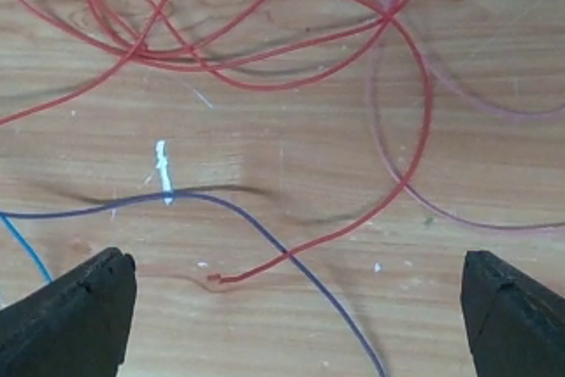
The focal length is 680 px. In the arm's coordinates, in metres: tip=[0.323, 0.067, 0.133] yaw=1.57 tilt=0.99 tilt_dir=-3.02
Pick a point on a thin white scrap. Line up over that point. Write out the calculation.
Thin white scrap: pixel (162, 155)
Going straight down, the gripper lands at: (338, 259)
Gap right in the image ≈ -0.072 m
Gap up in the image ≈ 0.042 m
Image right, in the arm's axes = (cos(yaw), sin(yaw)) = (cos(1.57), sin(1.57)) = (0.001, 1.000)
Image up, in the arm's axes = (-sin(yaw), cos(yaw)) = (-1.000, 0.001)
Move = gap right × image right + gap up × image up = -0.072 × (0.001, 1.000) + 0.042 × (-1.000, 0.001) = (-0.042, -0.072) m
Target = tip + move = (0.323, 0.067) + (-0.042, -0.072) = (0.281, -0.005) m
Distance to move = √((-0.042)² + (-0.072)²) = 0.083 m
Lined up already (within 0.02 m)? 0.083 ≥ 0.02, so no
